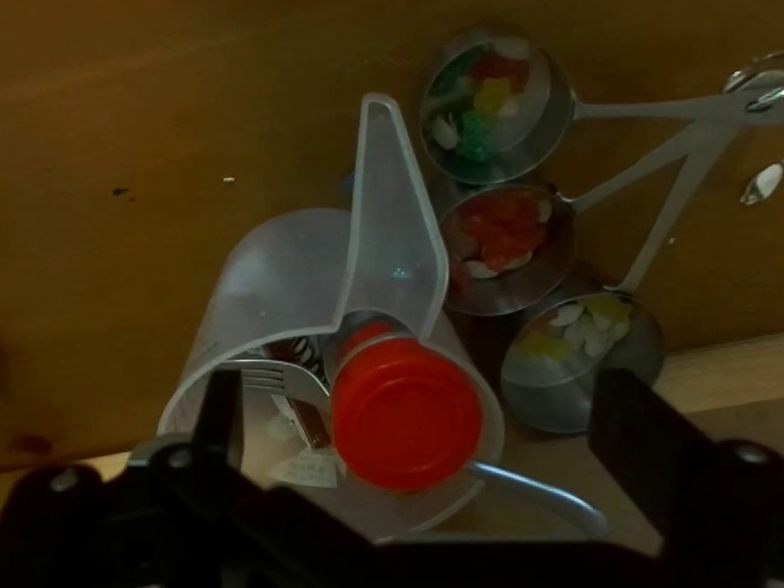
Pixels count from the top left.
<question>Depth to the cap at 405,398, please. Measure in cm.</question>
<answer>About 22.2 centimetres.</answer>
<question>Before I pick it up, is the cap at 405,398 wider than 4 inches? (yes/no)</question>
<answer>no</answer>
